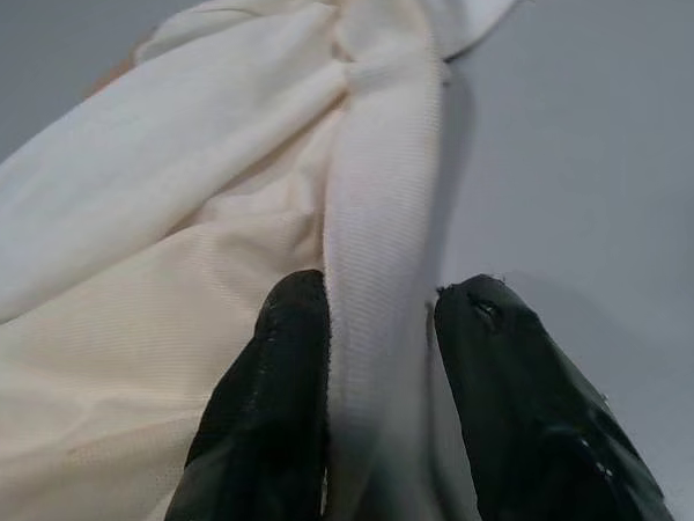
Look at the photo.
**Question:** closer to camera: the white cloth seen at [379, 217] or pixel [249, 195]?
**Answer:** white cloth seen at [379, 217]

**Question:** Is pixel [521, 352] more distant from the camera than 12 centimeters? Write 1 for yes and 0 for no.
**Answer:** 0

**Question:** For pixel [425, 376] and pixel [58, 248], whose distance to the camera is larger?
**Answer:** pixel [58, 248]

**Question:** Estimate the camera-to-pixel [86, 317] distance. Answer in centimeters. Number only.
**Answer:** 10.3

